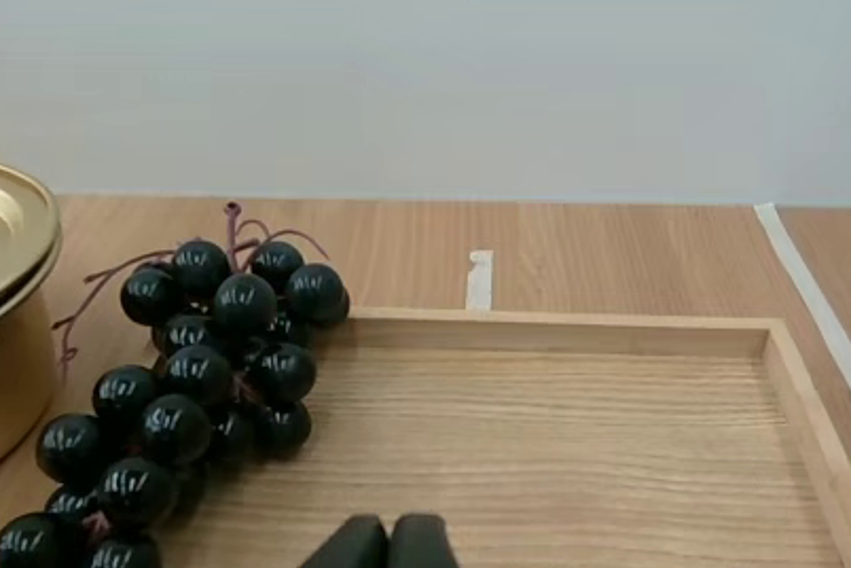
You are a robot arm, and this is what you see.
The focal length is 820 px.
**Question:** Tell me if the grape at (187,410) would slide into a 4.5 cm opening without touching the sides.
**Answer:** yep

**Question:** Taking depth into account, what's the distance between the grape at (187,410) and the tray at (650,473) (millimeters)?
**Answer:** approx. 157 mm

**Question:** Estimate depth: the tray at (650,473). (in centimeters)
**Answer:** approx. 29.0 cm

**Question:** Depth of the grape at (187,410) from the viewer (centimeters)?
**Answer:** approx. 23.8 cm

